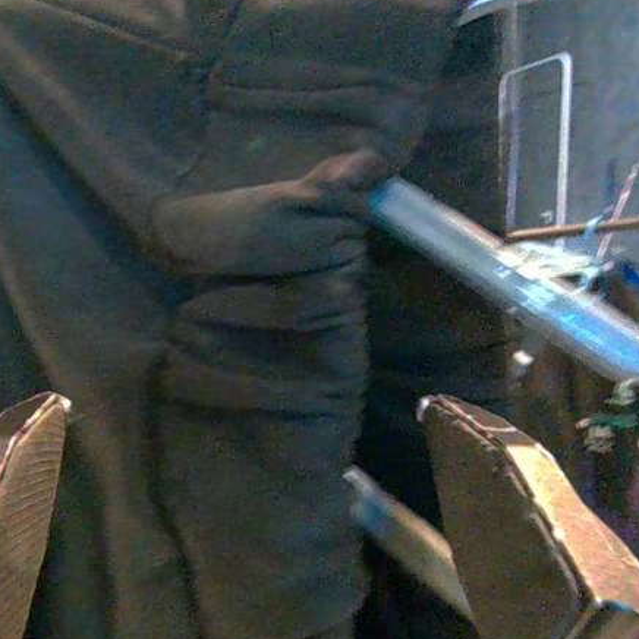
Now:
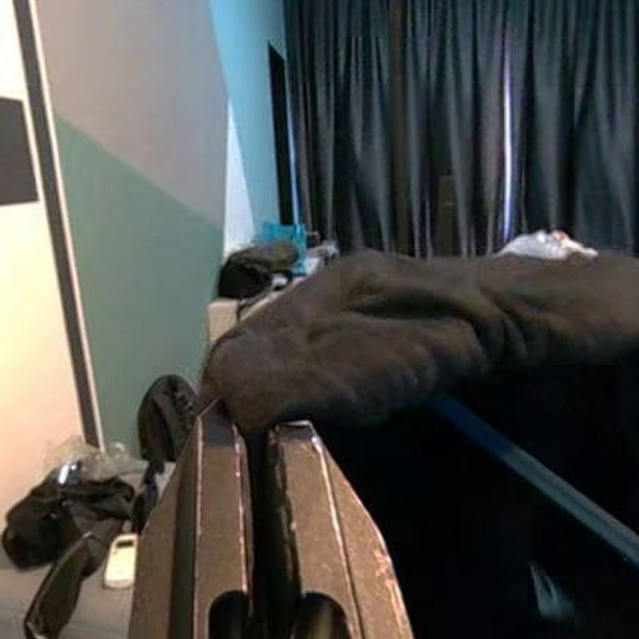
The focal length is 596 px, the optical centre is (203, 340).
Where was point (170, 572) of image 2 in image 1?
on the gripper
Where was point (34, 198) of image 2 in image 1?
out of view
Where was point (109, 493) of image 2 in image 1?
out of view
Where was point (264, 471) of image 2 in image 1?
on the gripper
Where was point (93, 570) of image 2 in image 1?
out of view
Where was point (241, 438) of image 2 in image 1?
on the gripper
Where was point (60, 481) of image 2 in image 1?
out of view
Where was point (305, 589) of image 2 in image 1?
on the gripper
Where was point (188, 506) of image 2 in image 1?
on the gripper
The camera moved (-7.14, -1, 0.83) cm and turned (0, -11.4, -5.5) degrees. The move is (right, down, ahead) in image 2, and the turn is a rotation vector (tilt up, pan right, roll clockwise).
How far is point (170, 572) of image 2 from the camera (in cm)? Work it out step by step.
In image 1: it moves with the camera, so can't triangulate
Estimated depth ≈ 7.2 cm
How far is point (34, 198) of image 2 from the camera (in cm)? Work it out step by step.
In image 1: out of view, so can't triangulate
Estimated depth ≈ 121.7 cm
